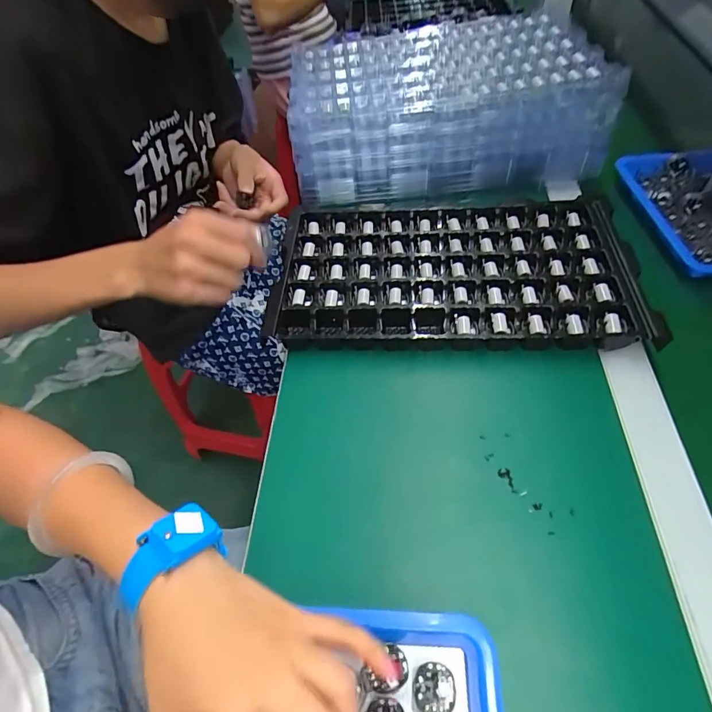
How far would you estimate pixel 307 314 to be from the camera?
44.8 cm

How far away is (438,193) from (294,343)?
0.895ft

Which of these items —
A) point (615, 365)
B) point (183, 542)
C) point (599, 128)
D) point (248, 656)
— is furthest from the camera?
point (599, 128)

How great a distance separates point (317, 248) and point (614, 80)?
0.36m

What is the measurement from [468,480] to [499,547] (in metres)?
0.05

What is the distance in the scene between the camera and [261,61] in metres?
1.16

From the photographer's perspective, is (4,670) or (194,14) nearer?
(4,670)

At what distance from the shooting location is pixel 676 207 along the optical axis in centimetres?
51.1

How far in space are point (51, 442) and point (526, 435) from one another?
35.6 cm

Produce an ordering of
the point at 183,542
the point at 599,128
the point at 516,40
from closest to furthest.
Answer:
the point at 183,542
the point at 599,128
the point at 516,40

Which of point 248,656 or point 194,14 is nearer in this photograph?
point 248,656

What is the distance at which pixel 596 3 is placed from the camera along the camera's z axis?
5.383 feet

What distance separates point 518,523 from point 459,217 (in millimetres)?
334

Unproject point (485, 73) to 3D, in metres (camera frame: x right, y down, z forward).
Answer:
(0.155, -0.337, 0.534)

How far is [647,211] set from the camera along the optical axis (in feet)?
1.73

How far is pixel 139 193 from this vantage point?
0.56 m

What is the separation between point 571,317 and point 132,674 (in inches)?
19.12

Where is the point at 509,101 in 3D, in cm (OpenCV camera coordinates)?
(17.0, -28.2, 49.5)

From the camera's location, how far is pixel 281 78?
1127 millimetres

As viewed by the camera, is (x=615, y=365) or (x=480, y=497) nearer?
(x=480, y=497)

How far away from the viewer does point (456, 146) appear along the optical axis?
517 mm

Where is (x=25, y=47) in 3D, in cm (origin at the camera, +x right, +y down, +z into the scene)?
(-29.8, -27.8, 40.3)

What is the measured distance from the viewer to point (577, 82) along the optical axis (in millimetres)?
488
